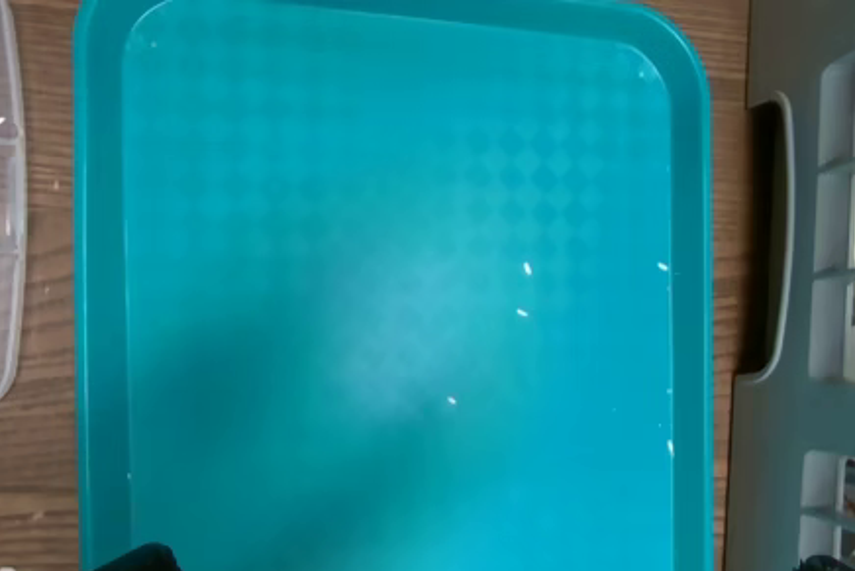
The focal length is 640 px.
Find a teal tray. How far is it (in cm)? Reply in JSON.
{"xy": [397, 271], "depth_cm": 31.2}
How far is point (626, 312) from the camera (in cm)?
34.2
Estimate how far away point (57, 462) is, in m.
0.28
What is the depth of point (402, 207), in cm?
31.2
